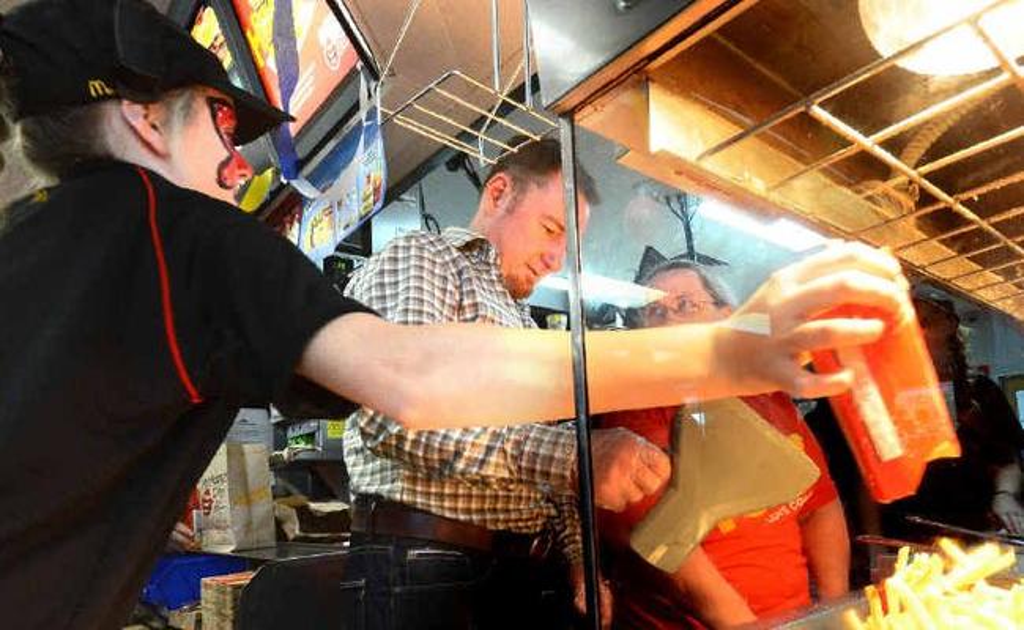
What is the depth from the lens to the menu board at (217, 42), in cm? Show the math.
Edge pixels: (206, 4), (241, 87)
True size across the line of sight ≈ 41.8 cm
Size in the image = √((241 − 206)² + (87 − 4)²) = 90 px
Focal length ≈ 730 px
Distance from the camera = focal length × true size ÷ size in the image = 730 × 41.8 ÷ 90 = 339.0 cm
